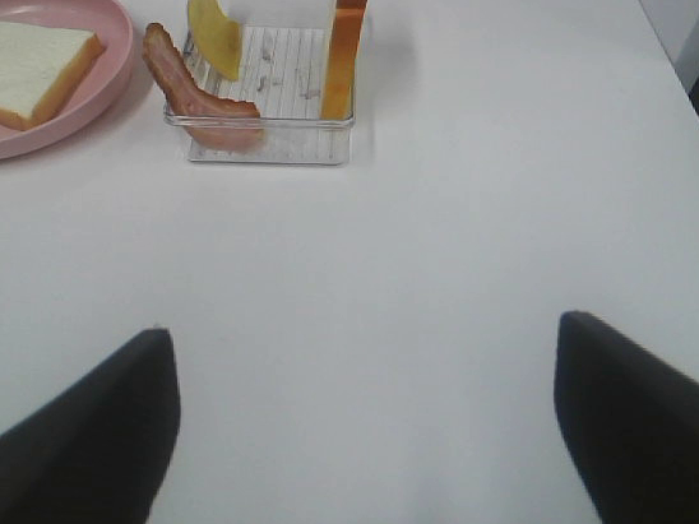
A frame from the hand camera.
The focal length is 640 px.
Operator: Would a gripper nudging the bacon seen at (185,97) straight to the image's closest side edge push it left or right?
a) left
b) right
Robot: a
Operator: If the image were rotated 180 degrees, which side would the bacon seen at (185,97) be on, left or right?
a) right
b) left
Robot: a
